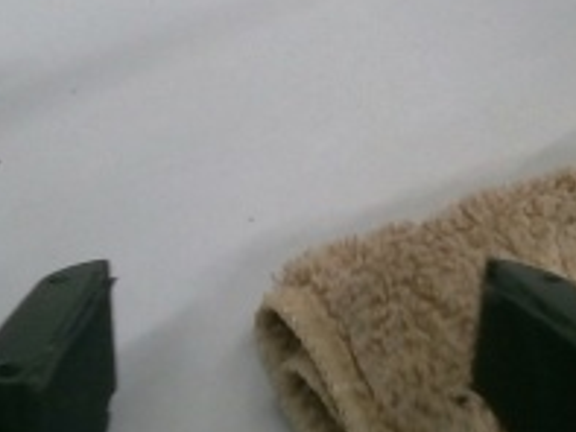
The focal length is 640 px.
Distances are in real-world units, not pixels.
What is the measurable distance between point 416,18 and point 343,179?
6.7 cm

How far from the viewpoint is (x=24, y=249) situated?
5.01 inches

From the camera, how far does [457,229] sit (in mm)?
124

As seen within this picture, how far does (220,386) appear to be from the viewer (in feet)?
0.406

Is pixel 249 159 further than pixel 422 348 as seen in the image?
Yes

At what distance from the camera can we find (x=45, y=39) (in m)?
0.157

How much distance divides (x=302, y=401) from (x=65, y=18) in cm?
11.4

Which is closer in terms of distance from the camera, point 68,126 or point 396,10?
point 68,126

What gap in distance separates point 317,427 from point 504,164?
0.094 meters

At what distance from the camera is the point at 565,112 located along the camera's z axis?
0.193 metres

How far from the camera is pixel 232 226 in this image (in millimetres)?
144

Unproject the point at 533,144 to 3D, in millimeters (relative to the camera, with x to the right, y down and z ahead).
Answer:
(66, -19, 183)

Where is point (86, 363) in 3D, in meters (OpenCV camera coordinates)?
(-0.025, 0.019, 0.077)

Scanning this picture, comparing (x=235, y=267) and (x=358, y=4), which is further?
(x=358, y=4)

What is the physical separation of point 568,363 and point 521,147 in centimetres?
11.2

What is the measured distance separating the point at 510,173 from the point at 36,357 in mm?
141

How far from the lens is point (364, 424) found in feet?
0.313

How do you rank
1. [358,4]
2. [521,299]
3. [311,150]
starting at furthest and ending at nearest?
[358,4]
[311,150]
[521,299]

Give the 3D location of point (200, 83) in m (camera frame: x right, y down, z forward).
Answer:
(-0.023, -0.033, 0.163)

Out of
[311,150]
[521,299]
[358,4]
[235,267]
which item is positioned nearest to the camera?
[521,299]

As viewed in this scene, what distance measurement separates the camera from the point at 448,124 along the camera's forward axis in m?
0.178

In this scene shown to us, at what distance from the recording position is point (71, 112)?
0.148 metres
